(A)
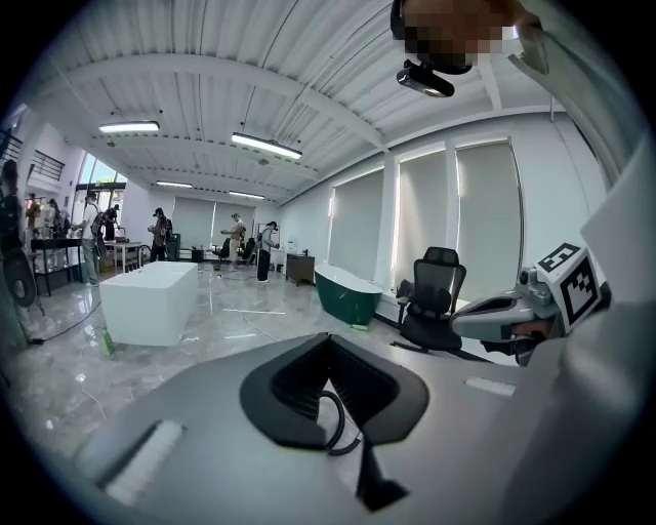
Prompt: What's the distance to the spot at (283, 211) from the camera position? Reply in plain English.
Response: Roughly 560 cm.

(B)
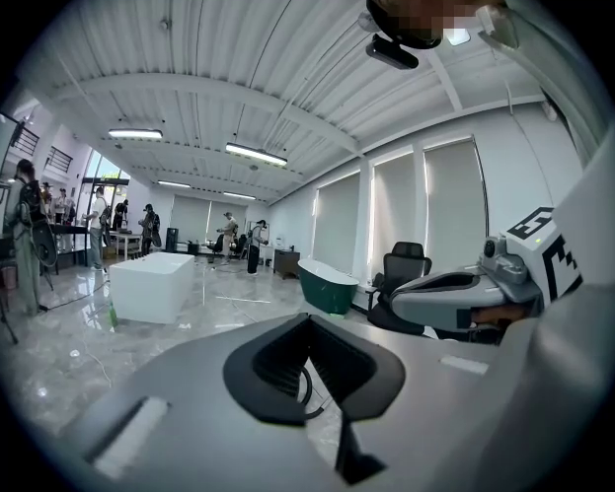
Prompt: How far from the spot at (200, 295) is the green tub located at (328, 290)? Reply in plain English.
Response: It's about 205 cm.

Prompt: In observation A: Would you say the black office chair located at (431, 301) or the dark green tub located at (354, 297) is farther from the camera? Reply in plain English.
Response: The dark green tub is farther.

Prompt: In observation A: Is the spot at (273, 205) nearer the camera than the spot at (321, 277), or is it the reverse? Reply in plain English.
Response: Going with the spot at (321, 277).

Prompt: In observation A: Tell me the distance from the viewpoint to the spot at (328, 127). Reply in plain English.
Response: 202 cm.

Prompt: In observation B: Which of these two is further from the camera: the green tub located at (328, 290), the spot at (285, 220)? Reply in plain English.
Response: Farther: the spot at (285, 220)

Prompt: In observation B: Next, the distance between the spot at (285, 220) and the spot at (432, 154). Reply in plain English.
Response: About 448 cm, straight-line.

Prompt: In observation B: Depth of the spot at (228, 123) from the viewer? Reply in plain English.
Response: Looks like 196 cm.

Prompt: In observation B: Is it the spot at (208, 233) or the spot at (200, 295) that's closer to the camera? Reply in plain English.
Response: It's the spot at (200, 295).

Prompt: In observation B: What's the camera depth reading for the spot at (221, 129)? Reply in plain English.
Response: That's 209 cm.

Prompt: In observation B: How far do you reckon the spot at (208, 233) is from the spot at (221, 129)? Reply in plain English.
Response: Looks like 381 cm.

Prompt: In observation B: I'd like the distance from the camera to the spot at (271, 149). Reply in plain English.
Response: I'd say 279 cm.

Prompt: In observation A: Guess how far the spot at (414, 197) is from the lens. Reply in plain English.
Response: Approximately 205 cm.

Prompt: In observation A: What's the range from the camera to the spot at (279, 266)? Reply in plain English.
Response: Depth: 543 cm.

